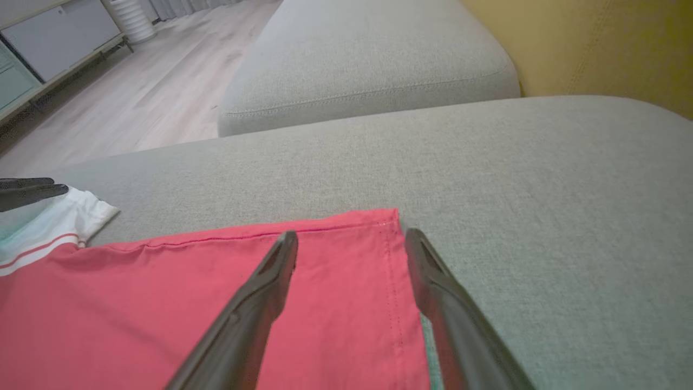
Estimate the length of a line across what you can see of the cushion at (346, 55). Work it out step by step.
True size ≈ 49.2 cm
Edges: (238, 70), (492, 36)
Size in the image = √((492 - 238)² + (70 - 36)²) = 256 px
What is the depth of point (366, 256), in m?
0.18
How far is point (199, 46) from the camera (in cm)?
199.9
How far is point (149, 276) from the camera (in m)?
0.20
